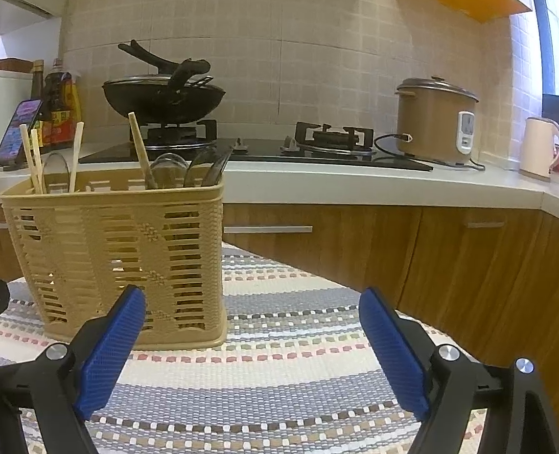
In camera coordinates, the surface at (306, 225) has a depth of 50.0 cm.
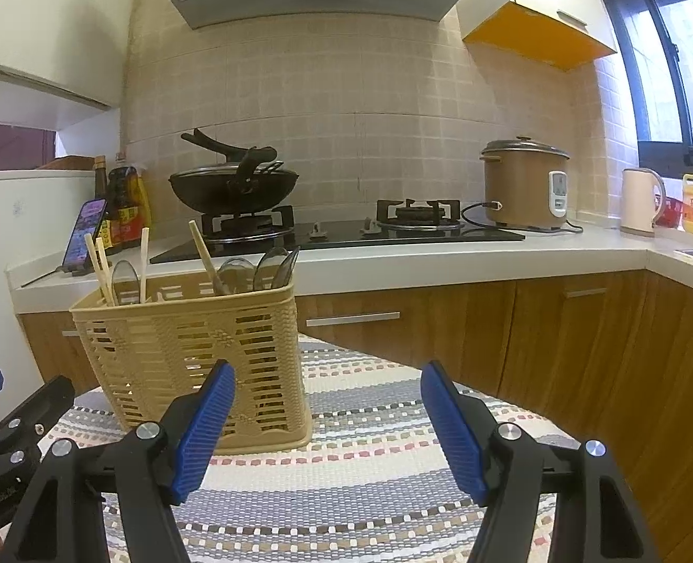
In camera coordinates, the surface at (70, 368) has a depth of 45.6 cm.
